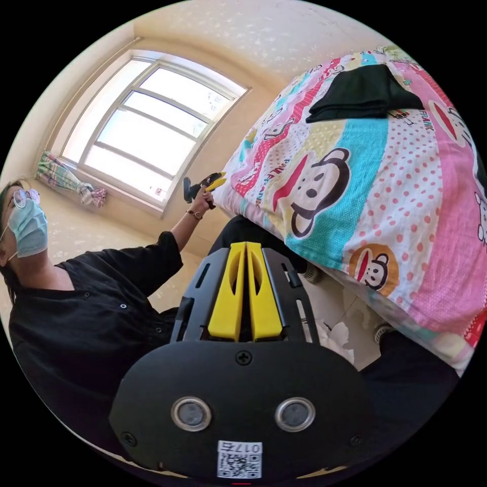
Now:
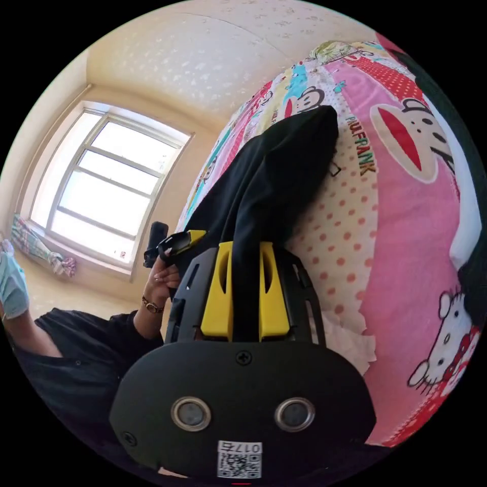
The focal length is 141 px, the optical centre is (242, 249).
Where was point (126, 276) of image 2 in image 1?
[158, 212]
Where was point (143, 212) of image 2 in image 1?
[187, 153]
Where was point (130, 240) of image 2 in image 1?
[167, 179]
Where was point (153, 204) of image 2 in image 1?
[199, 147]
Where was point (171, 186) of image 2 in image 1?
[221, 132]
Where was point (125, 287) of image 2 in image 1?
[155, 223]
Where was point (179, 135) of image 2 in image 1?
[235, 87]
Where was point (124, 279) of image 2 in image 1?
[155, 215]
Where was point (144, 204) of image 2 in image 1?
[189, 146]
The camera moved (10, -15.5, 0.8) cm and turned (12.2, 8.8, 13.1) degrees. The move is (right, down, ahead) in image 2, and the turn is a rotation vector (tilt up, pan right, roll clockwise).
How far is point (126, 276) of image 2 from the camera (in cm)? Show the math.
In image 1: (158, 212)
Lens distortion: too large to triangulate
Depth: about 111.8 cm
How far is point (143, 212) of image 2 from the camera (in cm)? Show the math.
In image 1: (187, 153)
Lens distortion: too large to triangulate
Depth: about 127.7 cm
